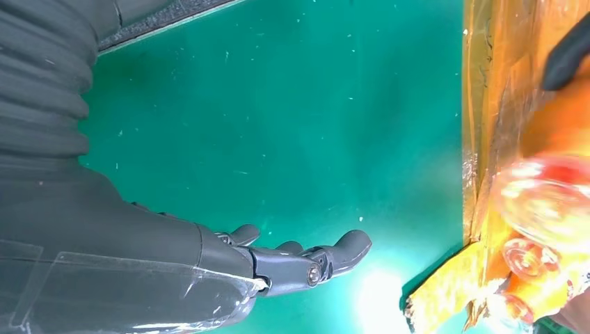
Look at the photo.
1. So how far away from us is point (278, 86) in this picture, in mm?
approx. 184 mm
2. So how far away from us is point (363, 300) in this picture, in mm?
approx. 318 mm
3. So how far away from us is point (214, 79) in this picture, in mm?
approx. 166 mm
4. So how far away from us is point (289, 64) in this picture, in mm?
approx. 181 mm
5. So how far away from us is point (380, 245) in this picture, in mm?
approx. 292 mm
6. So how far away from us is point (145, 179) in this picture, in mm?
approx. 170 mm
